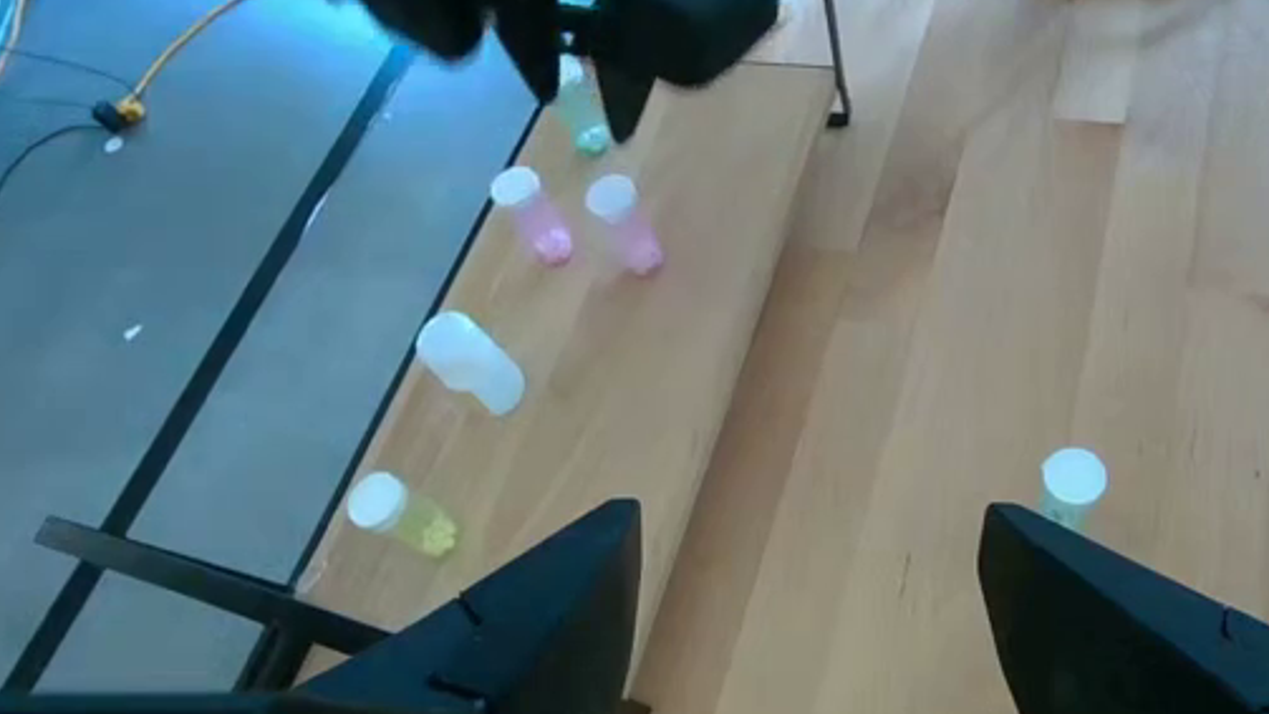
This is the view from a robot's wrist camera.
Operator: To centre the cap @ column 382, row 490 in the photo, should the camera be panned left or right?
Robot: left
Operator: Would the cap @ column 382, row 490 be in the half of this photo touching the neighbouring image if the neighbour went on the left?
Robot: yes
